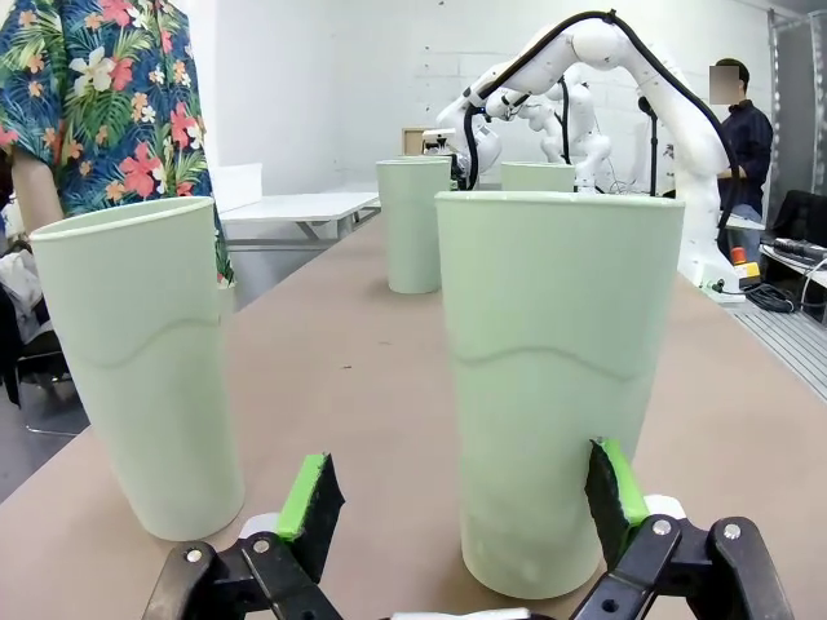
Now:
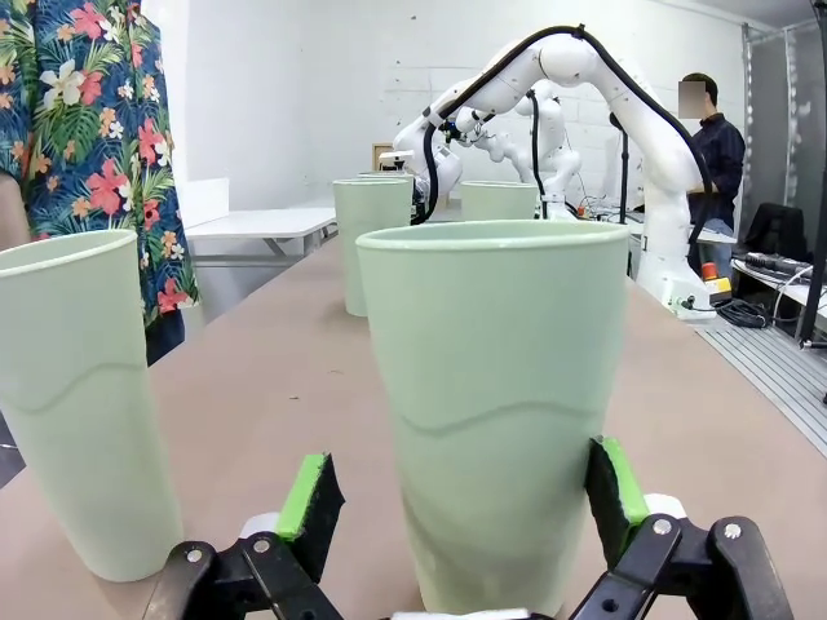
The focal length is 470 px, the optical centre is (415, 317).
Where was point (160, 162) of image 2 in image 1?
[193, 145]
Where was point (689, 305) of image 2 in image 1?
[719, 288]
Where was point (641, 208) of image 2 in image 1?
[671, 193]
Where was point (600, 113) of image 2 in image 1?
[628, 98]
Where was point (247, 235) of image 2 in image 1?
[281, 219]
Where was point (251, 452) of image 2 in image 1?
[303, 420]
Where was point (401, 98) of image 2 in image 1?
[430, 84]
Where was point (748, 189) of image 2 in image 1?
[776, 176]
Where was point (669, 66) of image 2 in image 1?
[697, 51]
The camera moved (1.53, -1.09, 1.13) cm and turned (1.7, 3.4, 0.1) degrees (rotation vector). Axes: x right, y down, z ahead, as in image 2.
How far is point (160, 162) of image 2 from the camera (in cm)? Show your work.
Same point in image 1: (193, 145)
Lens distortion: too large to triangulate
Estimated depth ≈ 70.5 cm
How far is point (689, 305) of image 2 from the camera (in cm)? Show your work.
Same point in image 1: (719, 288)
Lens distortion: too large to triangulate
Estimated depth ≈ 95.0 cm
